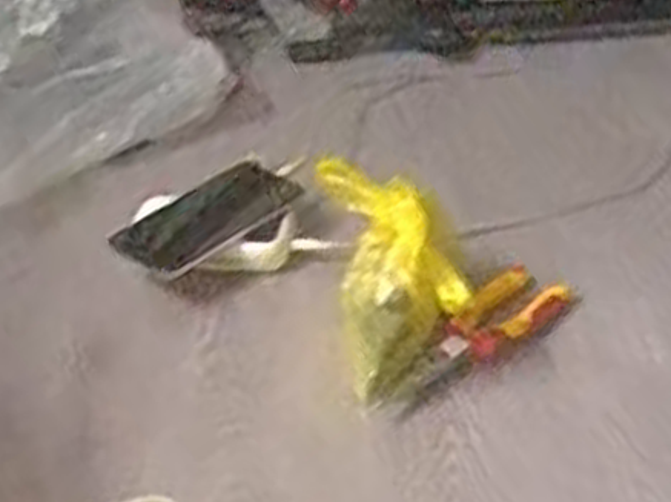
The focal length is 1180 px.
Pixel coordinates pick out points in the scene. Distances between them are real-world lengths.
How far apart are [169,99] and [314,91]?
144mm

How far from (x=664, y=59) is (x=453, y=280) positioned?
1.685 ft

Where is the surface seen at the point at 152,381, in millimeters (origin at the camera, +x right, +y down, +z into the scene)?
(-131, 94, 859)

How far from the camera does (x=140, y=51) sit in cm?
117.4

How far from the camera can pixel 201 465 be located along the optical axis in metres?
0.798

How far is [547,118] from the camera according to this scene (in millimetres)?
1162

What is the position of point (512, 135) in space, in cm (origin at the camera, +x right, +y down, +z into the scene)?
(17.2, -11.3, 114.9)

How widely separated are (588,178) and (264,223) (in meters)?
0.324

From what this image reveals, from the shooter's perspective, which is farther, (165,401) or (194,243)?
(194,243)

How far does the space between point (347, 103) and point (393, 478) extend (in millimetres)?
507

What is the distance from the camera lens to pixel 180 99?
116.4 centimetres

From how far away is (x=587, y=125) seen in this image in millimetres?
1154

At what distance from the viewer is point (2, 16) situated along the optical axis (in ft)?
3.836

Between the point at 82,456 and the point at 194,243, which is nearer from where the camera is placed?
the point at 82,456

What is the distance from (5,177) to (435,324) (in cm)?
44.5

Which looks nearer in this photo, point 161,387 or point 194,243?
point 161,387

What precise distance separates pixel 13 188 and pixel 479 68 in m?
0.484

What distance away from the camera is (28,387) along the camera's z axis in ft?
2.751

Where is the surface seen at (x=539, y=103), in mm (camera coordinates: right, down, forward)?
(205, -148, 1181)

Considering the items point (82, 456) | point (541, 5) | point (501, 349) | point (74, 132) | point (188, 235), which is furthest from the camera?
point (541, 5)

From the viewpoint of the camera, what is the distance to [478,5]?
1.276m

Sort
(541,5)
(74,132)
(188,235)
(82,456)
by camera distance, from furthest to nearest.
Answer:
(541,5) > (74,132) > (188,235) > (82,456)

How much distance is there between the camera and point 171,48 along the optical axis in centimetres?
117.9
